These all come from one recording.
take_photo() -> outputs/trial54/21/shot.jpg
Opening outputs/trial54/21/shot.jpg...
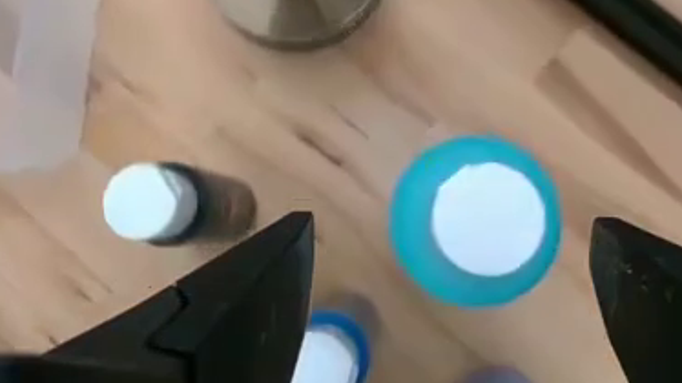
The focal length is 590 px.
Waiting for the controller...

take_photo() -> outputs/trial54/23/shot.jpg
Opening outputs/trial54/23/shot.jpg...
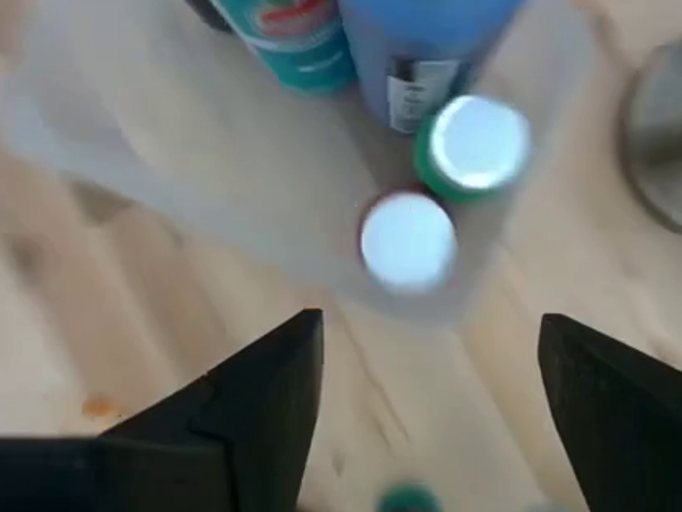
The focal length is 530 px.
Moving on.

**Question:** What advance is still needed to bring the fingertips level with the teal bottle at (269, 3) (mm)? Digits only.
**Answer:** 57

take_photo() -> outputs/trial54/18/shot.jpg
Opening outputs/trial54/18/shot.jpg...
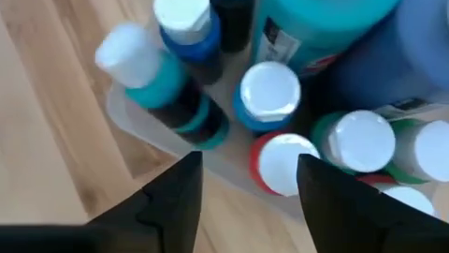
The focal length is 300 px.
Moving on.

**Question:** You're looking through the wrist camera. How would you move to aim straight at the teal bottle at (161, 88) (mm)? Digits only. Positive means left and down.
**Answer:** (+37, -20)

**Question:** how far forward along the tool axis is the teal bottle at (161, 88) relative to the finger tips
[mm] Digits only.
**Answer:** 28

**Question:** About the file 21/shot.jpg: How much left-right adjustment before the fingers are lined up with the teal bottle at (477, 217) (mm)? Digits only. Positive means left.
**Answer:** -8

